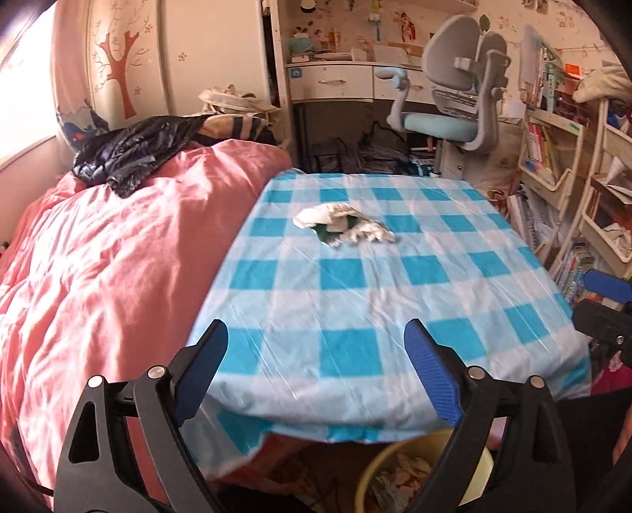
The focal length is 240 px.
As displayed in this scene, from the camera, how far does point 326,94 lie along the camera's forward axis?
1009 millimetres

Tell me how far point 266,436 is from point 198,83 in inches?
55.44

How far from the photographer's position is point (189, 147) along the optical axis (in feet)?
1.98

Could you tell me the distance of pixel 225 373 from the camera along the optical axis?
0.19 meters

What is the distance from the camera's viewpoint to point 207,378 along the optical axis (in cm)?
8.2

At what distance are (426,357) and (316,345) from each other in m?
0.15

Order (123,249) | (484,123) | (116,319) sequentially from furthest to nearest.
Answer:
1. (484,123)
2. (123,249)
3. (116,319)

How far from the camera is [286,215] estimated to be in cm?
42.0

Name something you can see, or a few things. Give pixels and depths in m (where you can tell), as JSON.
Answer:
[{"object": "blue-checked tablecloth", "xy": [375, 308], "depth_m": 0.253}, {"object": "yellow bin", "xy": [399, 474]}, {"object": "grey desk chair", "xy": [458, 103], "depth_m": 0.614}, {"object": "pink quilt", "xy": [99, 276]}, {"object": "dark jacket", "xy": [130, 154], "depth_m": 0.593}]

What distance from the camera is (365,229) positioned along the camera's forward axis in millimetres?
344

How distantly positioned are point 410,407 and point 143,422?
19.1 centimetres

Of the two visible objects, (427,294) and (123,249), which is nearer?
(427,294)

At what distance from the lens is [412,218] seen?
1.296 feet

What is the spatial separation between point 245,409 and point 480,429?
0.20 metres

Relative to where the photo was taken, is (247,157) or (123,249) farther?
(247,157)

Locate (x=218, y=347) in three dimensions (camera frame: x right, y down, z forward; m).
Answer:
(-0.042, 0.040, 0.096)

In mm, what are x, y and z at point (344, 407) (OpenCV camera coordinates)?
(24, 124, 170)

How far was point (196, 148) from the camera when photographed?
0.62 meters
